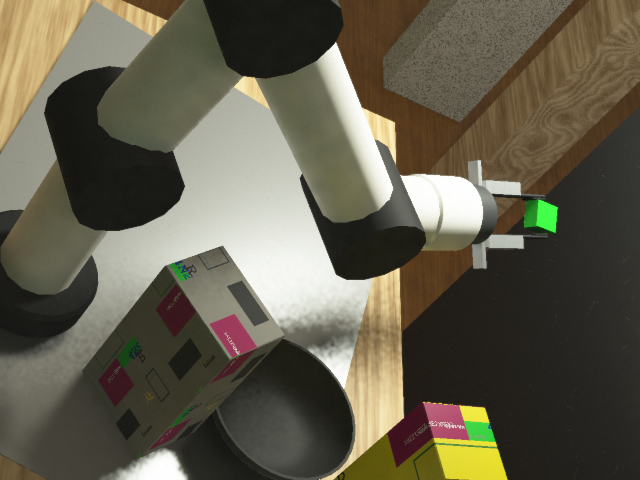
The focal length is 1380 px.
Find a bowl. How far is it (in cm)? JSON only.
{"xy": [289, 417], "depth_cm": 130.5}
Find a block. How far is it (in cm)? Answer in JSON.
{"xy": [540, 217], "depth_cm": 146.0}
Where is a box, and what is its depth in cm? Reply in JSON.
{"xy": [181, 350], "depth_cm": 111.7}
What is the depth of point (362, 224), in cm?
122.4
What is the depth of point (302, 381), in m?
1.32
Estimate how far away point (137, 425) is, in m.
1.18
